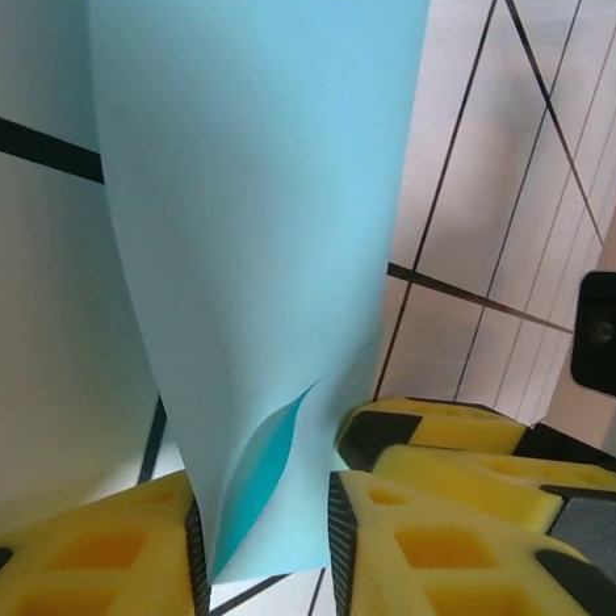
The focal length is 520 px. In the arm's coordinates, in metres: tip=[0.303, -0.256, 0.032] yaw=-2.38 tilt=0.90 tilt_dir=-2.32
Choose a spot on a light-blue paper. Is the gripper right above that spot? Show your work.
Light-blue paper: pixel (255, 103)
Where the gripper would land: (226, 465)
Gap right in the picture ~ 0.019 m
Gap up in the picture ~ 0.065 m
Picture right, in the arm's axes = (cos(yaw), sin(yaw)) = (cos(-2.38), sin(-2.38)) = (-0.724, -0.690)
Picture up, in the arm's axes = (-sin(yaw), cos(yaw)) = (0.690, -0.724)
Move = gap right * picture right + gap up * picture up = 0.019 * (-0.724, -0.690) + 0.065 * (0.690, -0.724) = (0.031, -0.060) m
Goal = tip + move = (0.303, -0.256) + (0.031, -0.060) = (0.334, -0.316) m
Distance to move = sqrt(0.031**2 + (-0.060)**2) = 0.068 m
Lined up (within 0.02 m)? 0.068 >= 0.02, so no
